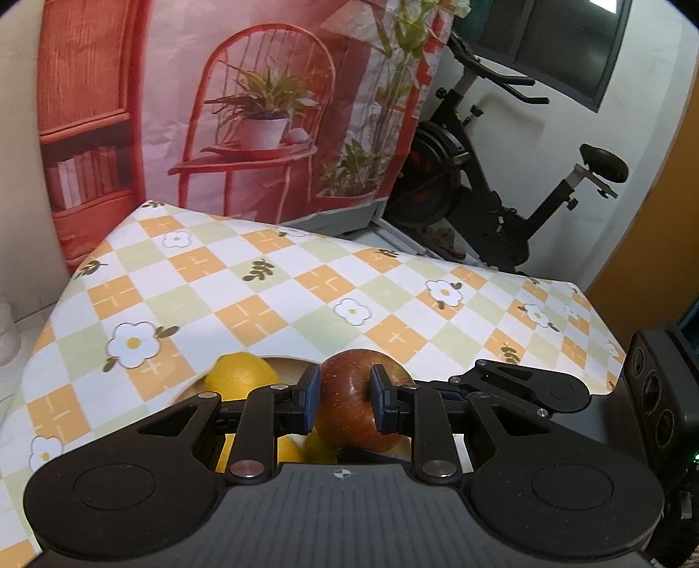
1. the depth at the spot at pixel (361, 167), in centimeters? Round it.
110 centimeters.
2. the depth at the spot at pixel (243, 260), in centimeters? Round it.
39 centimeters.
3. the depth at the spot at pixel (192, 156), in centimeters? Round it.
63 centimeters.
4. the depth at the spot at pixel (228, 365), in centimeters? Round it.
21 centimeters.
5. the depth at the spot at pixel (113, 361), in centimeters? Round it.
24 centimeters.
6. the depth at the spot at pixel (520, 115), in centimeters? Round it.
115 centimeters.
